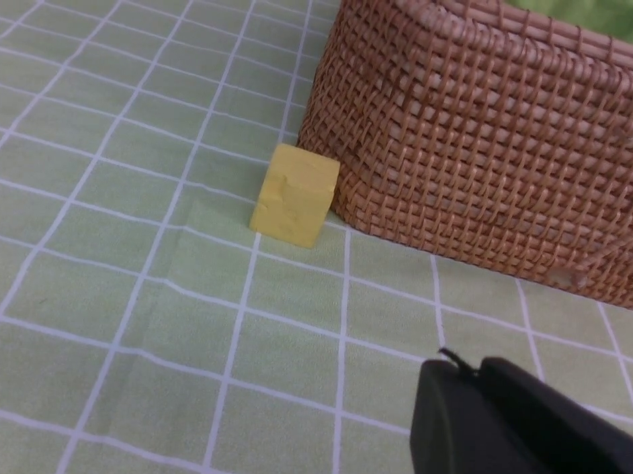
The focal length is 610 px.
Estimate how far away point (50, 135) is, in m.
0.333
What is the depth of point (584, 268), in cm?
31.7
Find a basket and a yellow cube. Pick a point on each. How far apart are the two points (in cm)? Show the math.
Basket: pixel (476, 134), depth ≈ 28.1 cm
Yellow cube: pixel (296, 195), depth ≈ 29.2 cm
Gap in the image plane ≈ 8.6 cm
Depth gap = 29.2 - 28.1 = 1.1 cm
Distance = sqrt(gap in the image plane^2 + depth gap^2) = sqrt(8.6^2 + 1.1^2) = 8.7 cm
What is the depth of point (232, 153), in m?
0.357
